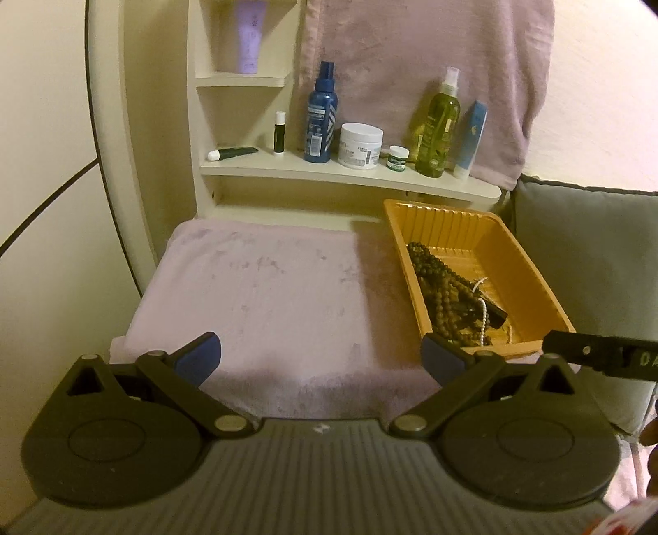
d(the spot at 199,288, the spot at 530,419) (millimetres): 353
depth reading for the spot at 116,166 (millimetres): 431
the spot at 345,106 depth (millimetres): 417
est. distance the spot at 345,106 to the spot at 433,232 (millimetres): 235
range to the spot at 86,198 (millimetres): 391
